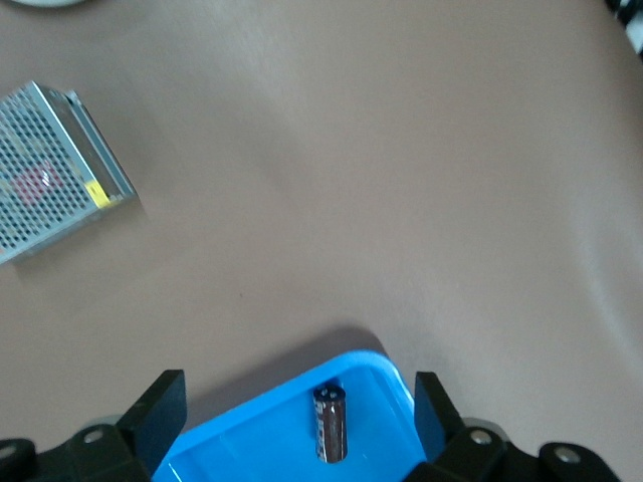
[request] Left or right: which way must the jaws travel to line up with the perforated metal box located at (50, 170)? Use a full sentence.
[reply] With the gripper as reference, the perforated metal box located at (50, 170) sits to the left.
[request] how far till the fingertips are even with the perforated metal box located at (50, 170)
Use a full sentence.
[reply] The gripper's remaining advance to be level with the perforated metal box located at (50, 170) is 13.5 centimetres.
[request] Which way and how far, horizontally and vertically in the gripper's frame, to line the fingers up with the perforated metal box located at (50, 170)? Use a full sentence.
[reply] Aligning the claw with the perforated metal box located at (50, 170) in the tool frame takes 19.5 centimetres to the left and 10.7 centimetres up.
